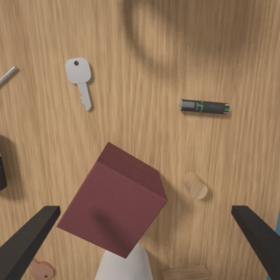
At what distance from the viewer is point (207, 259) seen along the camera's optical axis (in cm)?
20.9

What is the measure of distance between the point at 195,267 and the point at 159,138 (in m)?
0.160

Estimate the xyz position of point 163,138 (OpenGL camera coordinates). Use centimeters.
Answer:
(2.3, 0.1, -17.5)

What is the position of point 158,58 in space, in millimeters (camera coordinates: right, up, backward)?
(17, 72, -158)

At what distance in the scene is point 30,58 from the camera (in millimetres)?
156

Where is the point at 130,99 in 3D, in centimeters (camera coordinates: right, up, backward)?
(-0.8, 3.7, -16.5)

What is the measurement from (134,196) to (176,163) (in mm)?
72

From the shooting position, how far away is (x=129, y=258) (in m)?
0.174

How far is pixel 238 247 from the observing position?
0.677 feet

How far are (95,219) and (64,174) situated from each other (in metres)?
0.071

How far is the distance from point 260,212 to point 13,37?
293 millimetres

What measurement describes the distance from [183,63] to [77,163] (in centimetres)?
13.6

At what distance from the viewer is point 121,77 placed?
16.1 cm

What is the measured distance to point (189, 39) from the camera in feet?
0.509

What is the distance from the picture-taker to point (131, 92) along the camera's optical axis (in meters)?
0.164

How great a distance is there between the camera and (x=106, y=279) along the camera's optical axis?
15.4cm

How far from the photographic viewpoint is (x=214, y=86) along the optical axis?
0.541 feet
